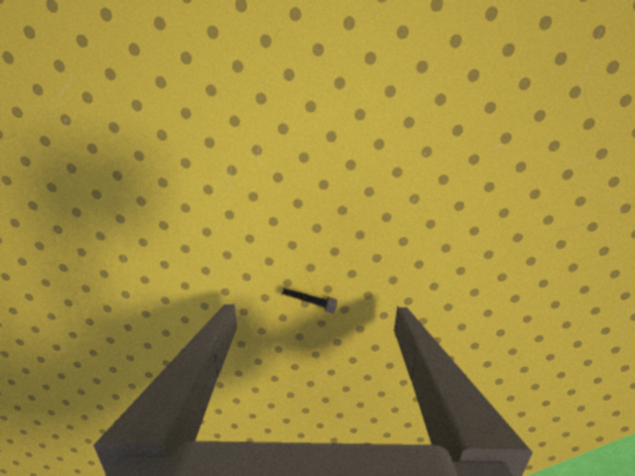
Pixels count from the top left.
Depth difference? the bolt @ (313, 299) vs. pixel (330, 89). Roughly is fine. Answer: about 0.03 m
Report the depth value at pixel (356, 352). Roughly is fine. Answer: about 0.17 m
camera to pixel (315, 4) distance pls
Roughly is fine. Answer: about 0.12 m
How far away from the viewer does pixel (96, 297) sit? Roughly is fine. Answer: about 0.16 m
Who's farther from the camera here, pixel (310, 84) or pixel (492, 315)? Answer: pixel (492, 315)
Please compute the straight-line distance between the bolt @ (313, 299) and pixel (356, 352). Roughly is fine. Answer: about 0.04 m
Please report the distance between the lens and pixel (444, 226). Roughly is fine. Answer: about 0.15 m
